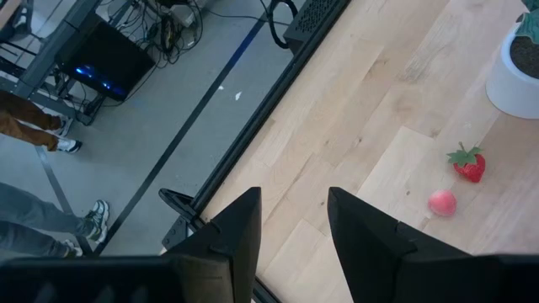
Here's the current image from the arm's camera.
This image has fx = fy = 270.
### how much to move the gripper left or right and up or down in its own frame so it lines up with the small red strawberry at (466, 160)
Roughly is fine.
22 centimeters to the right, 6 centimeters down.

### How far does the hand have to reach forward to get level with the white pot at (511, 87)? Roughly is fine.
22 centimeters.

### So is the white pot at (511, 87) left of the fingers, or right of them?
Right.

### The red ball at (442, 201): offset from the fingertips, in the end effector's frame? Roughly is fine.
19 centimeters to the right, 11 centimeters down, 19 centimeters forward.

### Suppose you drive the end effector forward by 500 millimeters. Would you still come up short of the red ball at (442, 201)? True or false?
False.

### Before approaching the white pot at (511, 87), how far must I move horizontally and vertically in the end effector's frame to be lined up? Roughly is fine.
26 centimeters to the right, 2 centimeters up.

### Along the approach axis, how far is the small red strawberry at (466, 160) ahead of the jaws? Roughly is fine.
21 centimeters.

